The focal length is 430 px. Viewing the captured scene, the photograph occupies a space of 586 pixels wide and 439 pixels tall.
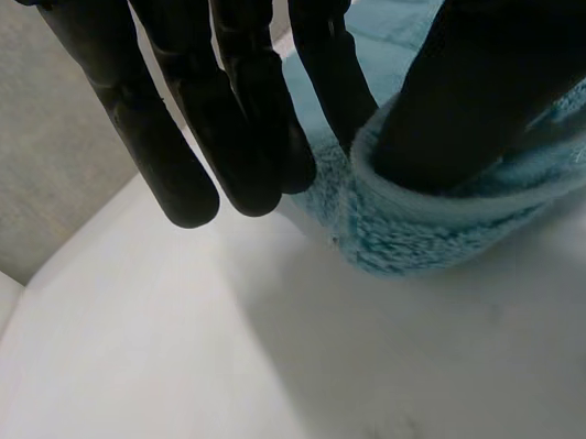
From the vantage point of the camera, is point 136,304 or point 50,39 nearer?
point 136,304

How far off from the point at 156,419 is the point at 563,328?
0.505 ft

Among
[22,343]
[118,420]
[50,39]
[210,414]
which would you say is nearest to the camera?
[210,414]

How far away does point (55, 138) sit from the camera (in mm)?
565

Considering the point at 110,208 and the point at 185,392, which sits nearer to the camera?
the point at 185,392

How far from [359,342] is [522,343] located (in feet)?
0.157

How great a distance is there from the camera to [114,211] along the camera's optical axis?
52.1 cm

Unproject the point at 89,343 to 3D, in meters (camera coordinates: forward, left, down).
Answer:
(0.285, 0.133, 0.081)

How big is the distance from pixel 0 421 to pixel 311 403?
0.902ft

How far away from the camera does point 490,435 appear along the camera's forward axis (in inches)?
3.55

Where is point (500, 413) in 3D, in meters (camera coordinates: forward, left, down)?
(0.092, -0.045, 0.042)

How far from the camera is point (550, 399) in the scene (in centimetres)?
8.8

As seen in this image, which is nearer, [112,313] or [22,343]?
[112,313]

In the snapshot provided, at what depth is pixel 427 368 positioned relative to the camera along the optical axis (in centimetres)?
11.1

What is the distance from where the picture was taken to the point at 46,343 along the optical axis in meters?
0.344

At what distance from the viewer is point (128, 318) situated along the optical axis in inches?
10.59

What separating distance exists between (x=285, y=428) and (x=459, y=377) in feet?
0.182

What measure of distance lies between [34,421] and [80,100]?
0.427m

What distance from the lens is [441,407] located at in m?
0.101

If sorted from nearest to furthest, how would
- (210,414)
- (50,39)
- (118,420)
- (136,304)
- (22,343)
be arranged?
(210,414)
(118,420)
(136,304)
(22,343)
(50,39)

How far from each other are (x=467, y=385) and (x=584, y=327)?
29 millimetres

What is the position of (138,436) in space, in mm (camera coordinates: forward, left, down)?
(178, 63, 89)

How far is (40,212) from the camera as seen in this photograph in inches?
23.05
